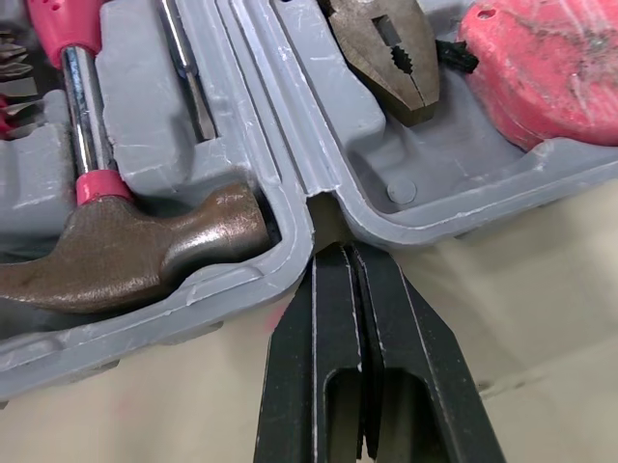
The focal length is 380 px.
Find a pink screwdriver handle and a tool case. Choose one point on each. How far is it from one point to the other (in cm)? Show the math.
Pink screwdriver handle: pixel (65, 23), depth ~ 11.2 cm
Tool case: pixel (303, 130), depth ~ 9.2 cm
Difference in the image plane ~ 8.0 cm
Depth difference = 11.2 - 9.2 = 2.0 cm
Distance = sqrt(difference in the image plane**2 + depth difference**2) = sqrt(8.0**2 + 2.0**2) = 8.2 cm
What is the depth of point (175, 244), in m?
0.084
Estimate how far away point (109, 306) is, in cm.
8.2
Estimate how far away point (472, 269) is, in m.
0.103
